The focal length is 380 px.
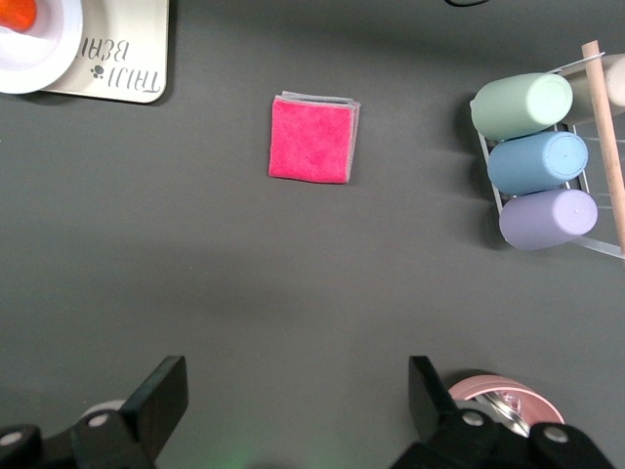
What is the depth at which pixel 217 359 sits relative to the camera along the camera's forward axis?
64.4 cm

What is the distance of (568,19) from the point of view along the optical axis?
0.522m

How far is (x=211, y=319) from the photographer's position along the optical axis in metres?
0.631

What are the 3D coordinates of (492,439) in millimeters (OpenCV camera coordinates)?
(45, 52, 96)

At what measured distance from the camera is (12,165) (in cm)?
59.8

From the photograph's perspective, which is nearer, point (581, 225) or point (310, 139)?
point (581, 225)

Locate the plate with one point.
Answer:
(48, 59)

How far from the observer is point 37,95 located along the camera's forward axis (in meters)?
0.577

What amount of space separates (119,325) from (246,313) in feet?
0.726

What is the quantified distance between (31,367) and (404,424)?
66.3 centimetres

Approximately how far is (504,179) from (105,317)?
2.149 feet

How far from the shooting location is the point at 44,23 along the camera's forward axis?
55.4 centimetres

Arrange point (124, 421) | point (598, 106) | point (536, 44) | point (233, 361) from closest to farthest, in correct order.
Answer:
1. point (124, 421)
2. point (598, 106)
3. point (536, 44)
4. point (233, 361)

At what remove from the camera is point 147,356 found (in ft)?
2.127

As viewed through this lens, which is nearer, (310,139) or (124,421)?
(124,421)

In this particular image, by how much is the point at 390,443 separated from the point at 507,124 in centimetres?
54.8

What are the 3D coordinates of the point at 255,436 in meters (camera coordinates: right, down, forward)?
(-0.107, 0.356, 0.667)

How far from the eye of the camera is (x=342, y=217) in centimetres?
58.9
